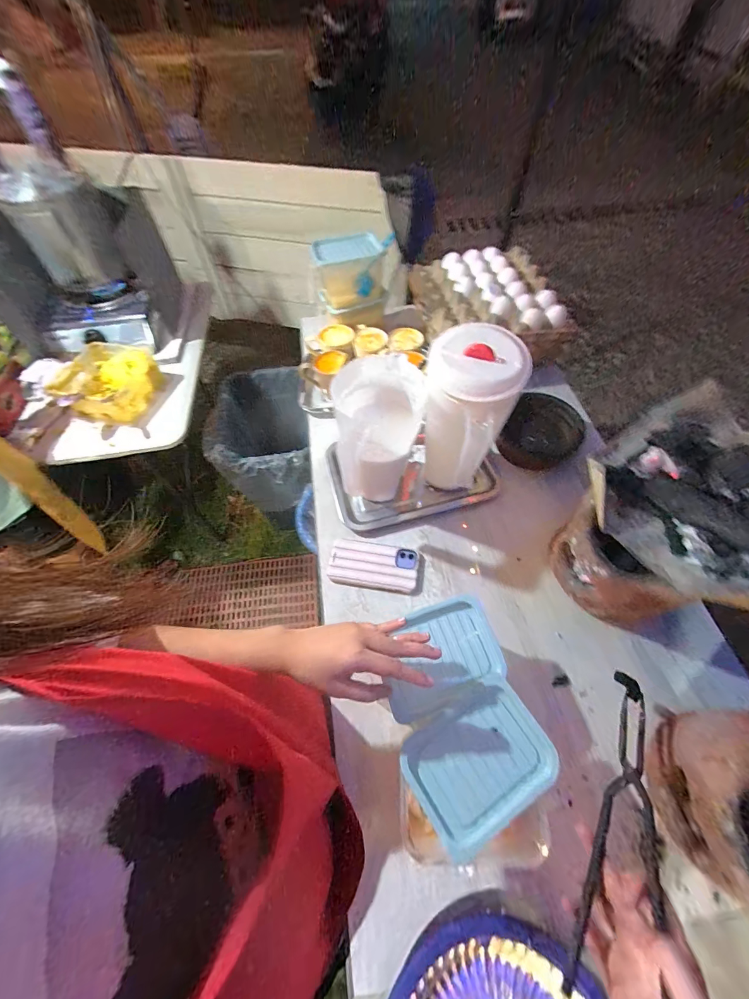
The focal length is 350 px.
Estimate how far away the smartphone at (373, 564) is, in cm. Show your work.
Edges: (327, 559), (419, 574)
Real size parallel to the image plane ≈ 15.8 cm
Size in the image = √((419 − 327)² + (574 − 559)²) = 93 px
Depth = focal length × real size ÷ size in the image = 350 × 15.8 ÷ 93 = 59.5 cm
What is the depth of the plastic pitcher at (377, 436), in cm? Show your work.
Edges: (373, 355), (389, 501)
Real size parallel to the image plane ≈ 24.8 cm
Size in the image = √((389 − 373)² + (501 − 355)²) = 147 px
Depth = focal length × real size ÷ size in the image = 350 × 24.8 ÷ 147 = 59.0 cm
